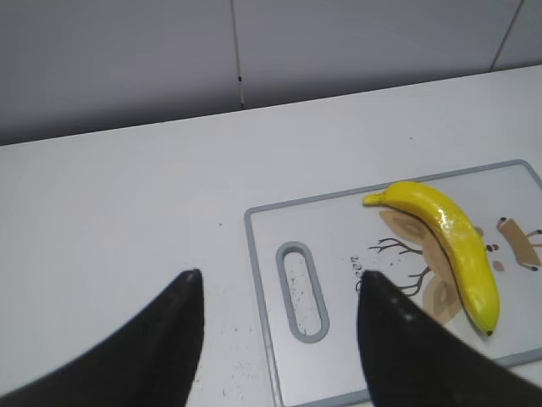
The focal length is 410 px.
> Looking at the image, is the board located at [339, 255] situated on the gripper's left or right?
right
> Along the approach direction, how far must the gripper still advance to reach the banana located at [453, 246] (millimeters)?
282
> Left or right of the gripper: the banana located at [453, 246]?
right
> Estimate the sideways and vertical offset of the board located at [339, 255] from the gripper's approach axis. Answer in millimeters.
right: 68 and down: 156
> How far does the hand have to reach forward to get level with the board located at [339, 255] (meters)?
0.306
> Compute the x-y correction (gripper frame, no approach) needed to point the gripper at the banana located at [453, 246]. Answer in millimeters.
right: 180 and down: 130
